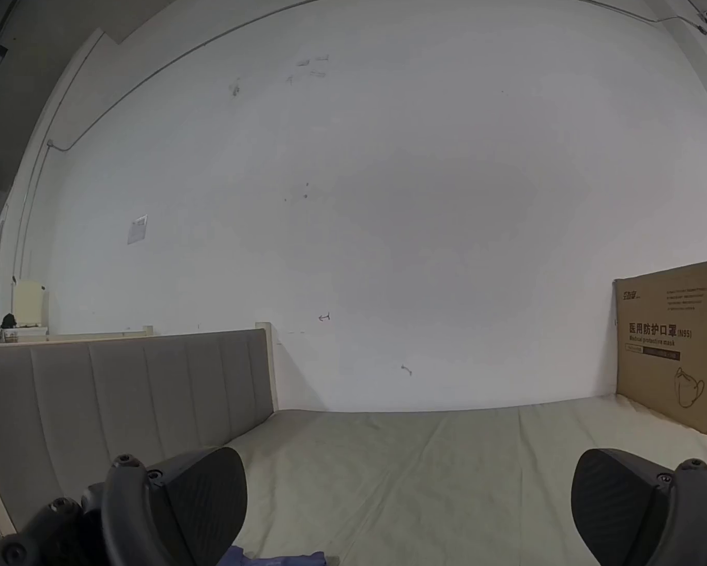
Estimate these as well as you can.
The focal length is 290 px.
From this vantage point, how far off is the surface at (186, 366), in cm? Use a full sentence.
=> From where the picture was taken, the surface at (186, 366) is about 76.5 centimeters away.
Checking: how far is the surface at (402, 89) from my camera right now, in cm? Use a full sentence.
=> In this image, the depth of the surface at (402, 89) is roughly 126.8 centimeters.
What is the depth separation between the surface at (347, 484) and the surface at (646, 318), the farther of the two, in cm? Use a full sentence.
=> Measured from the camera, the surface at (646, 318) sits behind the surface at (347, 484) by 12.1 centimeters.
